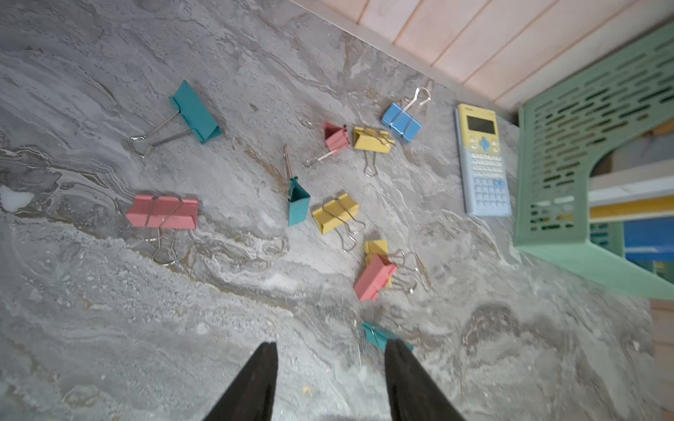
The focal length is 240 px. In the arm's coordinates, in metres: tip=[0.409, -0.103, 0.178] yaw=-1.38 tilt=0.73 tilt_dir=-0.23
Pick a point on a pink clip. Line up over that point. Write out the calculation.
Pink clip: pixel (380, 269)
Where the gripper would land: (277, 296)
Error right in the image ~ 0.101 m
Error up in the image ~ 0.025 m
Image right, in the arm's axes = (cos(yaw), sin(yaw)) = (cos(-1.38), sin(-1.38)) = (0.190, -0.982)
Image up, in the arm's axes = (-sin(yaw), cos(yaw)) = (0.982, 0.190)
Move = error right * image right + error up * image up = 0.101 * (0.190, -0.982) + 0.025 * (0.982, 0.190) = (0.044, -0.094) m
New position = tip + move = (0.409, -0.103) + (0.044, -0.094) = (0.453, -0.197) m
Distance to move = sqrt(0.044**2 + (-0.094)**2) = 0.104 m
Lined up before moving (within 0.02 m)? 0.104 >= 0.02, so no
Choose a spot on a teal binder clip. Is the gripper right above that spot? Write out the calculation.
Teal binder clip: pixel (186, 101)
Where the gripper would land: (277, 296)
Error right in the image ~ -0.098 m
Error up in the image ~ 0.180 m
Image right, in the arm's axes = (cos(yaw), sin(yaw)) = (cos(-1.38), sin(-1.38)) = (0.190, -0.982)
Image up, in the arm's axes = (-sin(yaw), cos(yaw)) = (0.982, 0.190)
Move = error right * image right + error up * image up = -0.098 * (0.190, -0.982) + 0.180 * (0.982, 0.190) = (0.158, 0.130) m
New position = tip + move = (0.409, -0.103) + (0.158, 0.130) = (0.567, 0.027) m
Distance to move = sqrt(0.158**2 + 0.130**2) = 0.205 m
Lined up (within 0.02 m)? 0.205 >= 0.02, so no
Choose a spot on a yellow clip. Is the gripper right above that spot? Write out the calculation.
Yellow clip: pixel (338, 211)
Where the gripper would land: (277, 296)
Error right in the image ~ 0.061 m
Error up in the image ~ 0.085 m
Image right, in the arm's axes = (cos(yaw), sin(yaw)) = (cos(-1.38), sin(-1.38)) = (0.190, -0.982)
Image up, in the arm's axes = (-sin(yaw), cos(yaw)) = (0.982, 0.190)
Move = error right * image right + error up * image up = 0.061 * (0.190, -0.982) + 0.085 * (0.982, 0.190) = (0.095, -0.044) m
New position = tip + move = (0.409, -0.103) + (0.095, -0.044) = (0.504, -0.147) m
Distance to move = sqrt(0.095**2 + (-0.044)**2) = 0.105 m
Lined up (within 0.02 m)? 0.105 >= 0.02, so no
